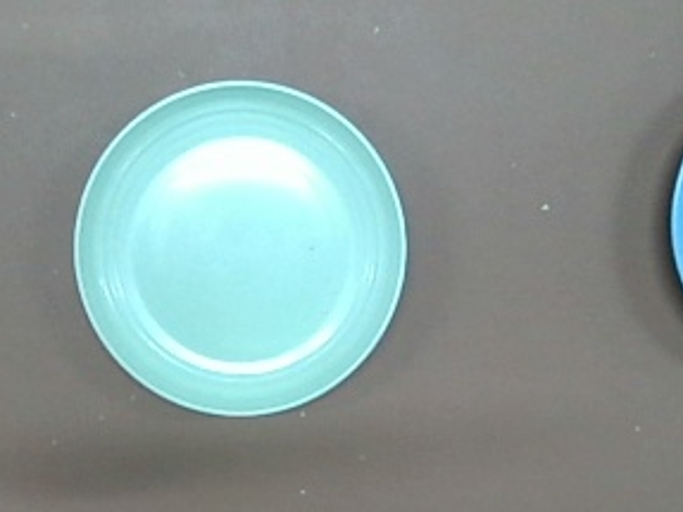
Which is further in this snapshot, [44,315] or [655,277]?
[655,277]

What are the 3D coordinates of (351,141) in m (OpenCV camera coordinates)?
(0.004, -0.066, 0.564)

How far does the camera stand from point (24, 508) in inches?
22.58

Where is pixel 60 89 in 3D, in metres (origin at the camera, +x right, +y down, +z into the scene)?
(-0.172, -0.101, 0.567)

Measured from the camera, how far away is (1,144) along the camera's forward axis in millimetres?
564

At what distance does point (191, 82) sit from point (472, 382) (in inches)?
10.12

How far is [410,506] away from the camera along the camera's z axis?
599mm

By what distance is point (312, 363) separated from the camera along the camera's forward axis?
1.885ft

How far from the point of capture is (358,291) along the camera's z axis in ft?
1.890

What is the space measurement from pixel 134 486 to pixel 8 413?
9.5 centimetres

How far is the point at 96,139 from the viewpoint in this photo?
570mm

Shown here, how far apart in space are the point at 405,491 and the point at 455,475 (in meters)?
0.034

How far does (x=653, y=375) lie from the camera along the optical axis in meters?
0.610

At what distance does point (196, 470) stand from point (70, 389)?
97mm

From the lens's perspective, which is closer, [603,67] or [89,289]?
[89,289]

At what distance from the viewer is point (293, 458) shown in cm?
59.0
